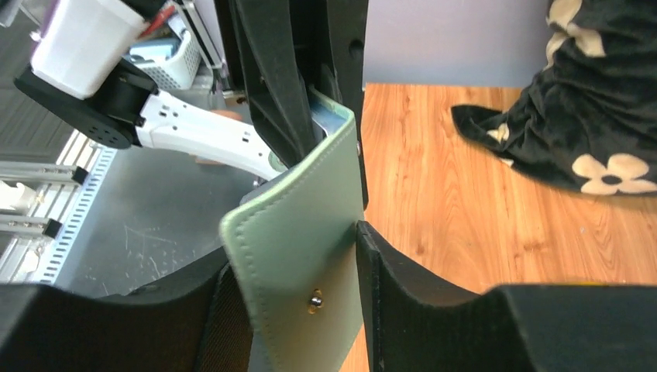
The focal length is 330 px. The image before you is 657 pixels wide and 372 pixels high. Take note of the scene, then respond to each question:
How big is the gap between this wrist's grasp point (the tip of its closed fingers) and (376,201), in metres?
0.425

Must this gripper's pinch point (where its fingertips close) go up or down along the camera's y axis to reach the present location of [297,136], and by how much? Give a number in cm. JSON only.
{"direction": "up", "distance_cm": 4.2}

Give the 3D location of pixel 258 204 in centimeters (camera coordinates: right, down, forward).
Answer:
(-1.7, 0.5, 8.6)

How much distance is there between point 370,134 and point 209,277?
57.1 centimetres

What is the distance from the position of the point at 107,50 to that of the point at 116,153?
17.66 inches

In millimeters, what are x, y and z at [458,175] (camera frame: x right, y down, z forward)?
(228, -15, 570)

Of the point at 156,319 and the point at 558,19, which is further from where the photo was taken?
the point at 558,19

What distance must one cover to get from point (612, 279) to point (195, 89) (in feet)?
2.652

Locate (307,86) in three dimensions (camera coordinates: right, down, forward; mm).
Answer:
(-9, -50, 169)

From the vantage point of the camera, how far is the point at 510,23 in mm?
560

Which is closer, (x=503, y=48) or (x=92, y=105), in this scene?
(x=92, y=105)

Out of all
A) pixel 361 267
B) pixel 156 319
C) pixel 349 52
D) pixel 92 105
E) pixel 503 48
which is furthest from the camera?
pixel 503 48

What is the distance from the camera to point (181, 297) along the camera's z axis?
0.065m

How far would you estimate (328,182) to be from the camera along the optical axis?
11.3 cm

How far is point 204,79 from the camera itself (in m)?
0.731

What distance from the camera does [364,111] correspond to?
0.658 meters

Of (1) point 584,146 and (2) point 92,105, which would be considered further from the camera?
(1) point 584,146

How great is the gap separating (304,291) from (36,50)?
36.9cm

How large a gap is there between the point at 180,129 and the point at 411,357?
1.350 feet

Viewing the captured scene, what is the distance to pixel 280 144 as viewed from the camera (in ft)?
0.623

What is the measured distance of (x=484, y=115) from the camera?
603 mm

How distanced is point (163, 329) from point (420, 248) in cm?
50.1

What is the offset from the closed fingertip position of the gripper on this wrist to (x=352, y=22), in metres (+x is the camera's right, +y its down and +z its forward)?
(0.018, -0.093, 0.001)

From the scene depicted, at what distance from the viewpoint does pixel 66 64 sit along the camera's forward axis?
31.1 cm

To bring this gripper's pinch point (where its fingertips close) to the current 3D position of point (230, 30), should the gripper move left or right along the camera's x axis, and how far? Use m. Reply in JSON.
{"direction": "left", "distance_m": 0.042}

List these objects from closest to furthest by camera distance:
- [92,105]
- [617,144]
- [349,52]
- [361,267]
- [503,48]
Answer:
[361,267] < [349,52] < [92,105] < [617,144] < [503,48]

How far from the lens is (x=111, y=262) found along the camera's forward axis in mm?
561
